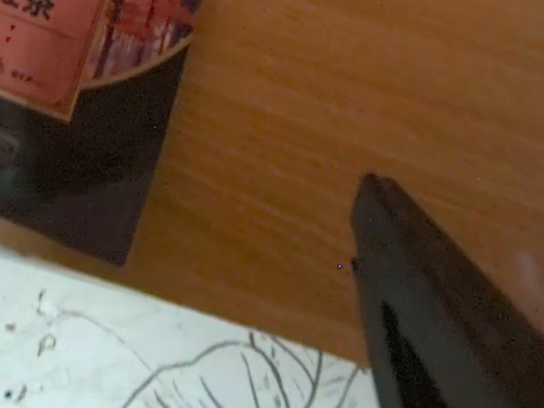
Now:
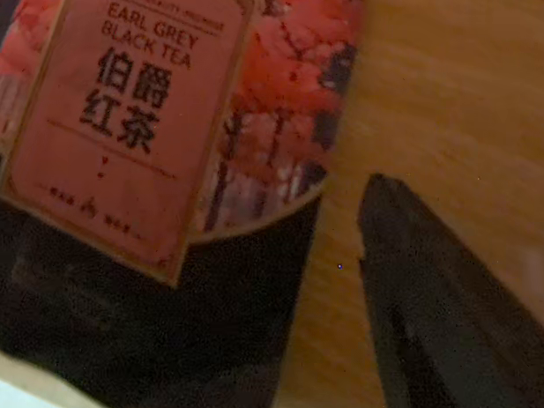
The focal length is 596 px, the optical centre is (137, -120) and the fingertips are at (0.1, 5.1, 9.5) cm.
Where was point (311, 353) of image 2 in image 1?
[176, 174]
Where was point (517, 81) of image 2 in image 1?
out of view
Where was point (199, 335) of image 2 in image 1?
[86, 158]
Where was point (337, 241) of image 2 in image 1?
[201, 87]
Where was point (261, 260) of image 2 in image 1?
[138, 99]
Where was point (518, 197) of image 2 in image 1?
[343, 46]
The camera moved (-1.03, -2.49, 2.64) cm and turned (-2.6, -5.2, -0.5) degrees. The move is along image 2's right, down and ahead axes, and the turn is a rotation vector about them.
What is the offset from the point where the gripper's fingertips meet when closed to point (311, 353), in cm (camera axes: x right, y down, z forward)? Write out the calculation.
Same point in image 1: (176, 174)
Lens distortion: small
Without the rotation = (176, 174) rotated by (2.6, 5.2, 0.5) degrees = (227, 144)
Shift in y = 144 - 353 = -209 px
Pixels from centre = 144 - (-120) = 264 px
Depth = (focal length * move down - pixels from centre * move ahead) / shift = (596 * (-2.49) - 264 * 2.64) / (-209) = (-1484.04 - 696.96) / (-209) = -2181 / (-209) = 10.4 cm
Right of the camera ≈ 3.0 cm
Down from the camera ≈ 7.7 cm
From the fingertips = (right, down, depth) - fingertips = (3.0, 7.7, 10.4) - (0.1, 5.1, 9.5) = (2.9, 2.6, 0.9) cm
Between the fingers? no
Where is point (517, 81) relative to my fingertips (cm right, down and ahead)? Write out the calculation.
Same point in image 1: out of view, so can't triangulate
Depth ≈ 11.4 cm
Right of the camera ≈ 7.3 cm
Down from the camera ≈ 3.6 cm
From the fingertips = (right, down, depth) - fingertips = (7.3, 3.6, 11.4) - (0.1, 5.1, 9.5) = (7.2, -1.5, 1.9) cm
Between the fingers? no
